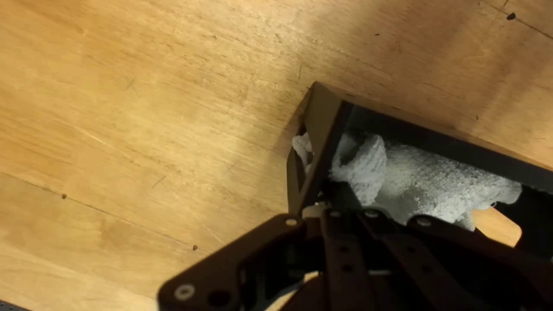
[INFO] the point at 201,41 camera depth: 262 mm
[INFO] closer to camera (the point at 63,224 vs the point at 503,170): the point at 503,170
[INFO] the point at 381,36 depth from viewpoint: 258 mm
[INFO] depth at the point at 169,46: 264 mm
